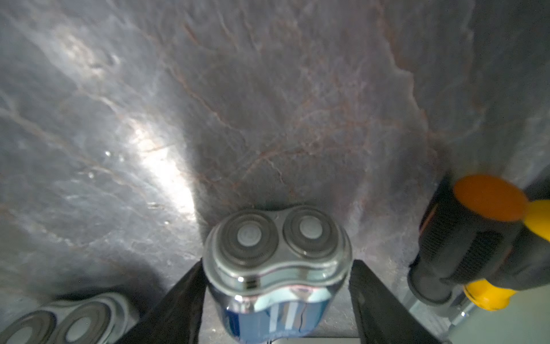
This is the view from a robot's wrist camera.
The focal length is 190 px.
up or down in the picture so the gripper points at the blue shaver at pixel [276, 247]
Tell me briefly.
I'd say up.
